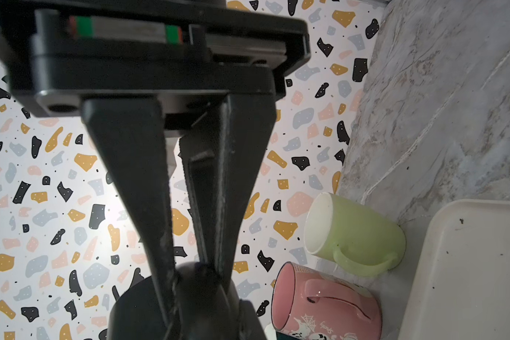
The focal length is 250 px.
Prompt: Pushing a blind up over this picture from the bottom, which disappears first: the pink mug at pixel column 325, row 310 or the pale green mug at pixel column 350, row 236?
Response: the pink mug

Prompt: Looking from the bottom of the picture upward, is the pink mug at pixel column 325, row 310 seen later than the pale green mug at pixel column 350, row 236?
Response: no

